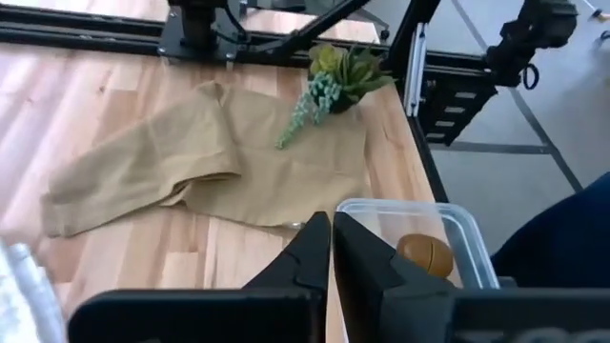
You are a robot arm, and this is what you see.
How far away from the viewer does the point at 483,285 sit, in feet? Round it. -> 1 foot
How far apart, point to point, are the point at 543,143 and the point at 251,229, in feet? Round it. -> 7 feet
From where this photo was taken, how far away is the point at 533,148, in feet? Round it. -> 6 feet
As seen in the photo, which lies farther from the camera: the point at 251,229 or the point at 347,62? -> the point at 347,62
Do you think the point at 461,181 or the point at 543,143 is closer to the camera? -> the point at 461,181
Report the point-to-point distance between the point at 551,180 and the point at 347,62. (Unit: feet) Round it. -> 6 feet
